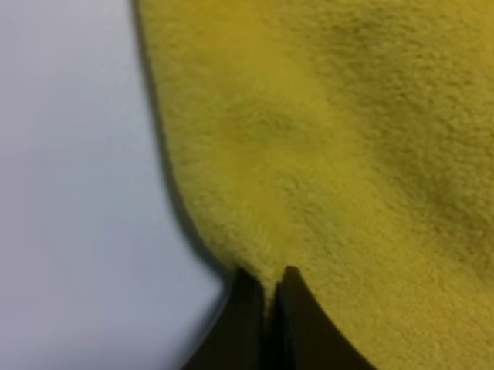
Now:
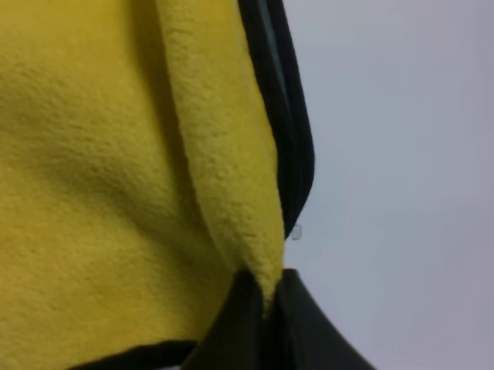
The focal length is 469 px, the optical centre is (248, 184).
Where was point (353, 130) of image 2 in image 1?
out of view
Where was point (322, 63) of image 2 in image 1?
out of view
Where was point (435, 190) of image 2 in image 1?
out of view
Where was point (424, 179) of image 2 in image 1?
out of view
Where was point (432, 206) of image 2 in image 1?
out of view
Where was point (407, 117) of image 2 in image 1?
out of view
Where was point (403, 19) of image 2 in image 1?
out of view
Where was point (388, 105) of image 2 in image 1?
out of view
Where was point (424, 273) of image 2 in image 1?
out of view
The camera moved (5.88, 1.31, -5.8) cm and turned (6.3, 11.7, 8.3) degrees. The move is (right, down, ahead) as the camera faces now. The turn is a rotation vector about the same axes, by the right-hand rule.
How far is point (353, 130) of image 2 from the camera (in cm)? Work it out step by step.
In image 1: out of view, so can't triangulate
Estimated depth ≈ 19.4 cm
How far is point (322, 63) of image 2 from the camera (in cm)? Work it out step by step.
In image 1: out of view, so can't triangulate
Estimated depth ≈ 18.7 cm
